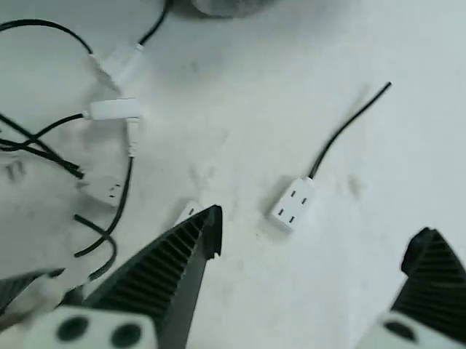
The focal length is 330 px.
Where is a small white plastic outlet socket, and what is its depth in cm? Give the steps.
Location: (287, 212)
Opposite edges: (279, 226), (309, 178)
Size in pixels = sqrt((309 - 279)**2 + (226 - 178)**2) = 57 px
Physical size ~ 5.4 cm
Distance = focal length * physical size / size in pixels = 330 * 5.4 / 57 = 31.3 cm
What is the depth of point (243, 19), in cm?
36.7
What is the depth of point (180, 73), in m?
0.36
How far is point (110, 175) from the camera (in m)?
0.35
